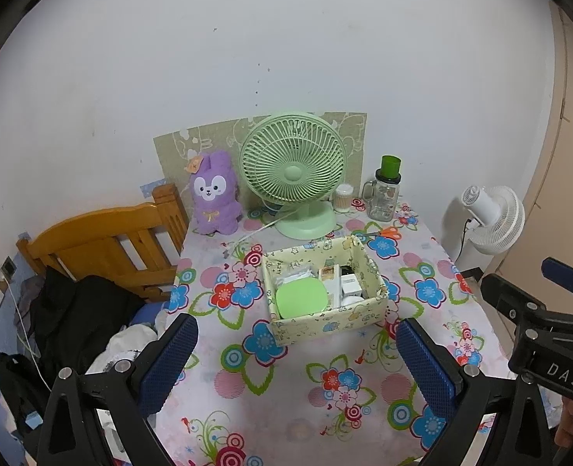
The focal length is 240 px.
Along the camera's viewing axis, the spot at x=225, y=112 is 22 inches out.
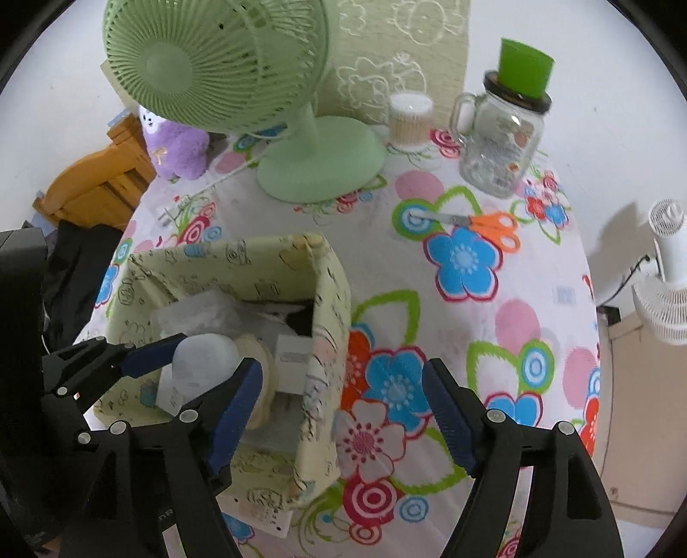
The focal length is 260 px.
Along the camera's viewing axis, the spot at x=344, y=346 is 7 inches out.
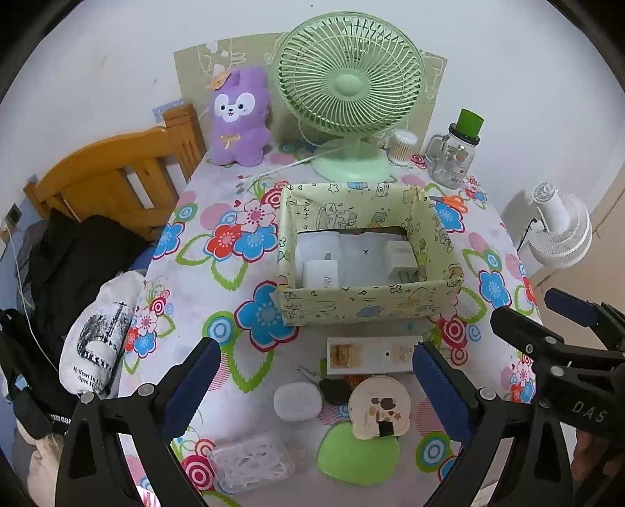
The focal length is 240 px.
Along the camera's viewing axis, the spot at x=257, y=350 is 11 inches out.
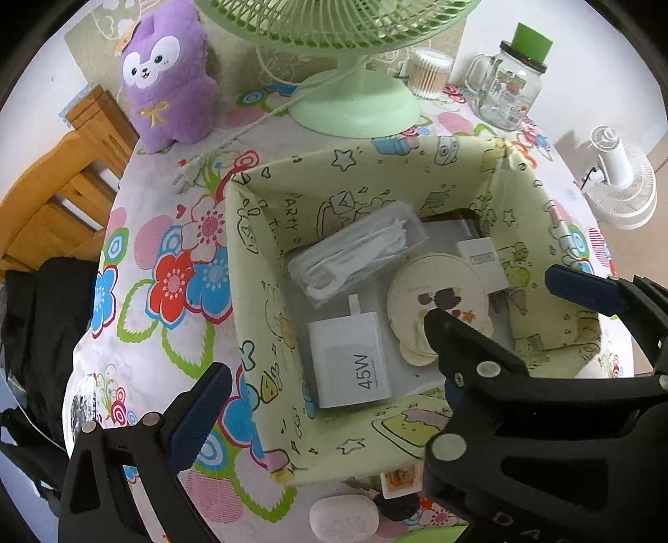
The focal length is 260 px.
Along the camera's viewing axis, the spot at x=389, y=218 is 6 inches out.
